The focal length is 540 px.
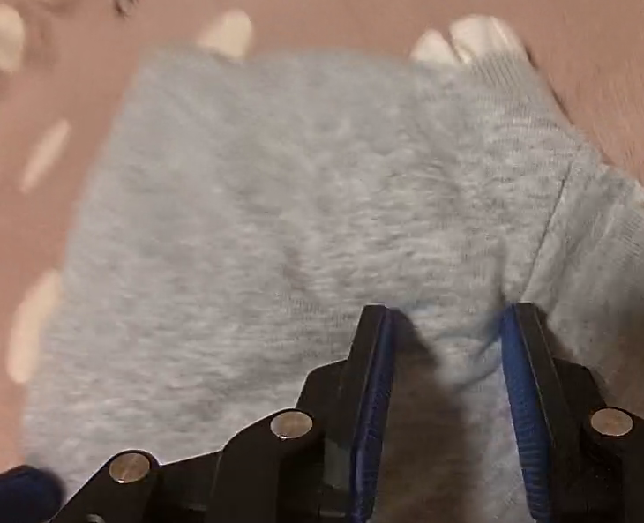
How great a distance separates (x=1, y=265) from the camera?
0.369 m

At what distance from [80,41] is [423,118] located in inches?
16.43

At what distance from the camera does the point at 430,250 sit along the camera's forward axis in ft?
0.394

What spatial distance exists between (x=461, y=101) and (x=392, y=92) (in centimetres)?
1.9

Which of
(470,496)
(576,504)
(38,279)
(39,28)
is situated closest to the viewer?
(576,504)

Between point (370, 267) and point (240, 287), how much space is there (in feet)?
0.118

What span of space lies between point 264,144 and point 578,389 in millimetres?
105

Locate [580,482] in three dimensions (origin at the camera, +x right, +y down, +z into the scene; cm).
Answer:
(3.4, 3.2, 6.6)

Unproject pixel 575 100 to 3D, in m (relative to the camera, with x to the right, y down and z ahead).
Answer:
(0.079, -0.050, 0.153)

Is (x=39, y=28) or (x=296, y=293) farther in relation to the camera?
(x=39, y=28)

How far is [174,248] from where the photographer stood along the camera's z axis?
6.17 inches

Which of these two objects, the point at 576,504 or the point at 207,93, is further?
the point at 207,93

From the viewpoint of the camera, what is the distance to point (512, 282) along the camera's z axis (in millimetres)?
114

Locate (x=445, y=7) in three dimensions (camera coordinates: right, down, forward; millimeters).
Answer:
(50, -108, 210)

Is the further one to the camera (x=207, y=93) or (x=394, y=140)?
(x=207, y=93)

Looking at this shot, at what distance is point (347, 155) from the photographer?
0.137 m

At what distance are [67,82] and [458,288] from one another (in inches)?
17.33

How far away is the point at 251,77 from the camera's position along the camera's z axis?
0.167 meters

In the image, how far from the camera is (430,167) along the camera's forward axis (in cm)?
12.8

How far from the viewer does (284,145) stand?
147mm

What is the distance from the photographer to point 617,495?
6.0cm

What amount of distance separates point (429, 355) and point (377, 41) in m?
0.159

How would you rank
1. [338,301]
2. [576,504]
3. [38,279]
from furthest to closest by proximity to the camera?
[38,279], [338,301], [576,504]
